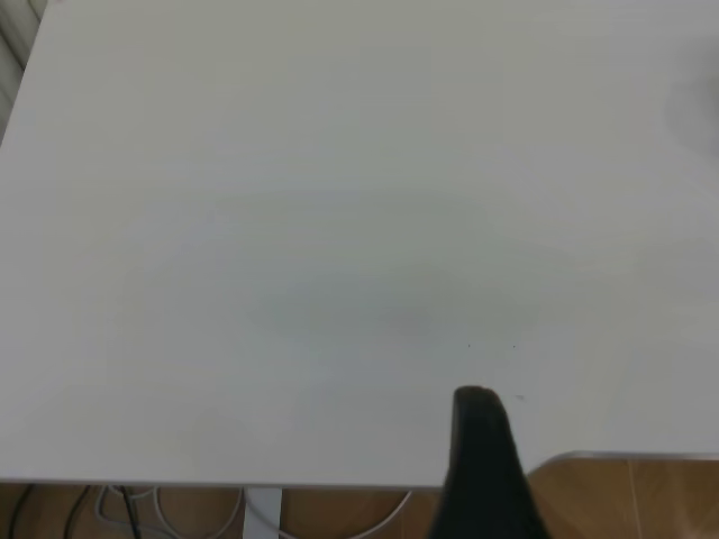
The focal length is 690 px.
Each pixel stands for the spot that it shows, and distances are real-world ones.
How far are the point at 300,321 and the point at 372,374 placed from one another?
0.221 ft

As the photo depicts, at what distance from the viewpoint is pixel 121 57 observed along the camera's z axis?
62.8 cm

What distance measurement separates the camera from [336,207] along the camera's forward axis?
1.818 feet

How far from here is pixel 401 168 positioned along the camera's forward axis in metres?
0.57

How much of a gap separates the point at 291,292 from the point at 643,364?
25.9 centimetres

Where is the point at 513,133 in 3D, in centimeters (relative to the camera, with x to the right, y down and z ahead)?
(12.4, -12.2, 58.3)

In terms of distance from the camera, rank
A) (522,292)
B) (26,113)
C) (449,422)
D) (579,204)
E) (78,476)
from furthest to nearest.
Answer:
1. (26,113)
2. (579,204)
3. (522,292)
4. (78,476)
5. (449,422)

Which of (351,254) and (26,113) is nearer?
(351,254)

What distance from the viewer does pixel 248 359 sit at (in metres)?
0.50

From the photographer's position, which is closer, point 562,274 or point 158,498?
point 562,274

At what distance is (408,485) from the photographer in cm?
9.4

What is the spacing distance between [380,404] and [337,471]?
0.176 ft

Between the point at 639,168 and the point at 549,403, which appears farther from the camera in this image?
the point at 639,168

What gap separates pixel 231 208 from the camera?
55.6 centimetres

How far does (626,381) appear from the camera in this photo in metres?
0.48

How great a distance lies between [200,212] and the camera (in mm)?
554

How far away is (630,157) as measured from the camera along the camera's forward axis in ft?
1.87

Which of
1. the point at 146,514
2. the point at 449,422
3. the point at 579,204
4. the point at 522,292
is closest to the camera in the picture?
the point at 449,422

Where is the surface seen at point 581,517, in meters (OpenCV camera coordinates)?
(0.329, 0.369, 1.068)

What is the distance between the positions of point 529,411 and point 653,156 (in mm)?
245

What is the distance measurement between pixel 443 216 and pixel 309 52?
0.682ft

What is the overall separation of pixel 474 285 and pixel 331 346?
0.385ft

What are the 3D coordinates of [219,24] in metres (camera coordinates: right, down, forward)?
(-0.137, -0.236, 0.644)
